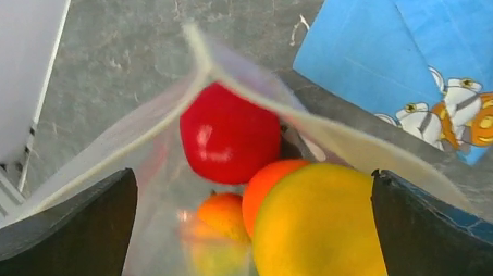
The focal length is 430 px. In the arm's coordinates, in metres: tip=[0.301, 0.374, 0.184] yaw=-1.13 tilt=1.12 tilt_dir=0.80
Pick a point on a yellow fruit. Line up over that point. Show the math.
Yellow fruit: pixel (317, 251)
Where the gripper would land: (361, 175)
Gap right in the image ≈ -0.015 m
Gap up in the image ≈ -0.038 m
Image right, in the arm's axes = (cos(yaw), sin(yaw)) = (cos(-1.13), sin(-1.13)) = (0.427, -0.904)
Image up, in the arm's axes = (-sin(yaw), cos(yaw)) = (0.904, 0.427)
Move = gap right * image right + gap up * image up = -0.015 * (0.427, -0.904) + (-0.038) * (0.904, 0.427) = (-0.041, -0.003) m
New position = tip + move = (0.301, 0.374) + (-0.041, -0.003) = (0.260, 0.371) m
Distance to move = sqrt((-0.041)^2 + (-0.003)^2) = 0.041 m
Already lined up (within 0.02 m)? 0.041 >= 0.02, so no
